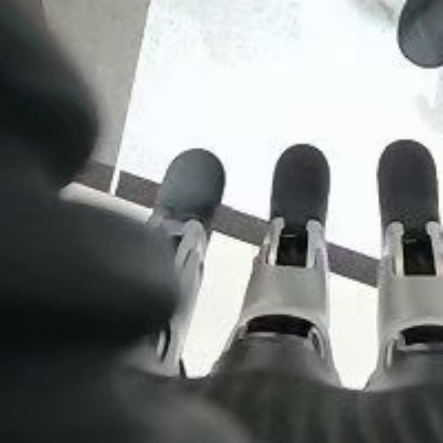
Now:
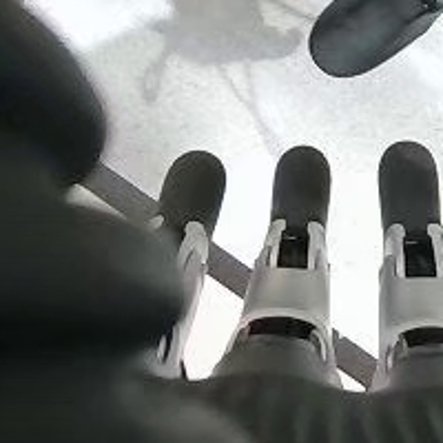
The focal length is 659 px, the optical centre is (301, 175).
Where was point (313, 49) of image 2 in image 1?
[402, 42]
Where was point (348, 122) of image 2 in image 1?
out of view
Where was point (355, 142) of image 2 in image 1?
out of view
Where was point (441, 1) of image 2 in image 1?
out of view
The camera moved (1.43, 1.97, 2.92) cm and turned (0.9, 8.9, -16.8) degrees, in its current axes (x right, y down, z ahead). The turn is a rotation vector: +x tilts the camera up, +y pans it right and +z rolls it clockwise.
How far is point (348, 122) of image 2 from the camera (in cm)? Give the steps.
In image 1: out of view, so can't triangulate
Depth ≈ 55.8 cm
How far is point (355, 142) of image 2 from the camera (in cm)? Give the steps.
In image 1: out of view, so can't triangulate
Depth ≈ 56.0 cm
